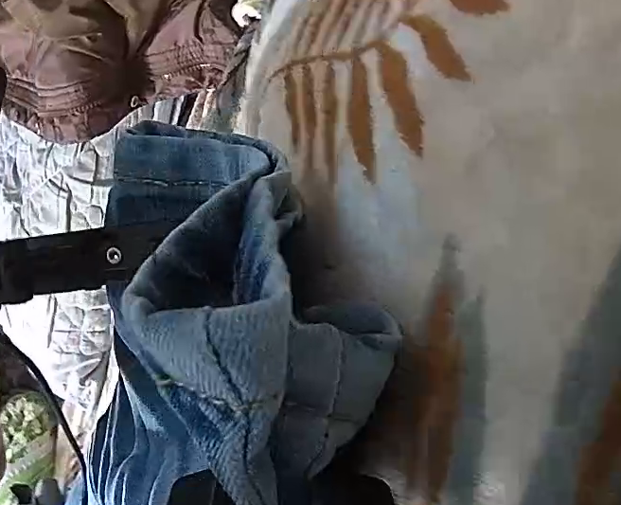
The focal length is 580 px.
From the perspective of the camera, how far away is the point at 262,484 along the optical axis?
9.1 centimetres

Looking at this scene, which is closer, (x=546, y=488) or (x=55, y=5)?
(x=546, y=488)

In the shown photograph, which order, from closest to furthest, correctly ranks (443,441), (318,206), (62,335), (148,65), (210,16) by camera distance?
1. (443,441)
2. (318,206)
3. (210,16)
4. (148,65)
5. (62,335)

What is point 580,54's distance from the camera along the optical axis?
0.284 feet

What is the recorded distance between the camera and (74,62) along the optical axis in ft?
1.382

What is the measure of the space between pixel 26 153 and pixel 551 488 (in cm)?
70.5

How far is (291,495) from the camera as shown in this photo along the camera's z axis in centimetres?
9.8

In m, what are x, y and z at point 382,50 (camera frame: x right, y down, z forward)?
(0.021, -0.058, 0.160)

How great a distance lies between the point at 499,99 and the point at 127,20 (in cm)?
39.2

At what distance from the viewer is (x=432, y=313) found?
11.3 centimetres

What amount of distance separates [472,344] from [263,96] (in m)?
0.204

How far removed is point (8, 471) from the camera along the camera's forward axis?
808 mm

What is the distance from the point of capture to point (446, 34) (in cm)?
12.6

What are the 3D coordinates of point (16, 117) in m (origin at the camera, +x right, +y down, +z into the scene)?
(-0.310, -0.147, 0.554)

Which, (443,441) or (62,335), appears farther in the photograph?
(62,335)

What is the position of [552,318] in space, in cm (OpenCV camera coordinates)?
(3.8, 1.0, 8.5)

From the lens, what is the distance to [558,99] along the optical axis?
9.1 cm

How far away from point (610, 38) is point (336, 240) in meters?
0.092

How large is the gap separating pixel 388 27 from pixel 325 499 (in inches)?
5.01

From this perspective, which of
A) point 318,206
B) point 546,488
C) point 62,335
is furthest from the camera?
point 62,335

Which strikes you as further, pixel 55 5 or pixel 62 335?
pixel 62 335

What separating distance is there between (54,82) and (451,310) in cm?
42.9

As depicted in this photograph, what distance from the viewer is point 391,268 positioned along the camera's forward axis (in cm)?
12.9
